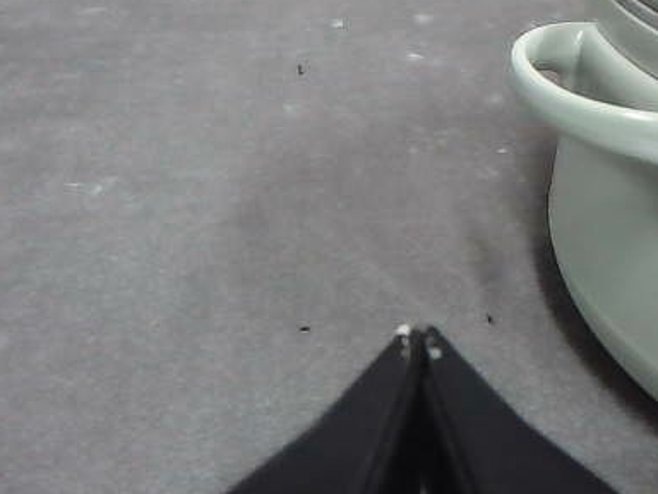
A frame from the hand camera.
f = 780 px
Say the depth of the spot at pixel (393, 277). (Unit: cm) Number only.
33.0
I need to know which of the spot at pixel (350, 419) and the spot at pixel (244, 268) is farther from the camera.
spot at pixel (244, 268)
Which would the camera see as farther away: the spot at pixel (45, 359) or the spot at pixel (578, 150)?
spot at pixel (45, 359)
What's the spatial distance between the spot at pixel (45, 359) and the spot at pixel (643, 103), in cm? Number only.
23.2
How far away from the viewer does the spot at pixel (643, 242) sit, in cm? Number only.
22.4
The spot at pixel (393, 277) and the spot at pixel (643, 242): distance, in cm? Number only.
12.6
For this image, determine the depth of the spot at pixel (643, 103). (Unit: cm) Number only.
20.2
